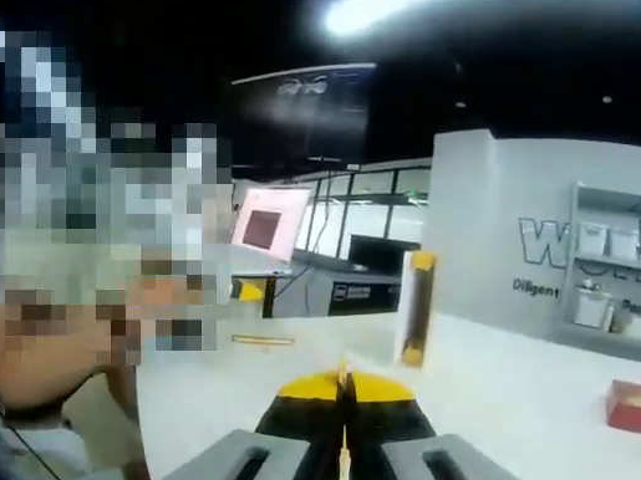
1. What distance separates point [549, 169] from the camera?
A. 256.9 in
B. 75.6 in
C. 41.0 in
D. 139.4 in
B. 75.6 in
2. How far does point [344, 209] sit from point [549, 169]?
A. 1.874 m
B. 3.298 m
B. 3.298 m
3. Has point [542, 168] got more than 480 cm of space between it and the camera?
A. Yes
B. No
B. No
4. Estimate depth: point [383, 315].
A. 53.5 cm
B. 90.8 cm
B. 90.8 cm
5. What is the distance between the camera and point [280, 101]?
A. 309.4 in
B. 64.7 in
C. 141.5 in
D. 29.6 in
D. 29.6 in
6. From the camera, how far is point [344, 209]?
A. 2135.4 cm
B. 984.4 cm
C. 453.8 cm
C. 453.8 cm
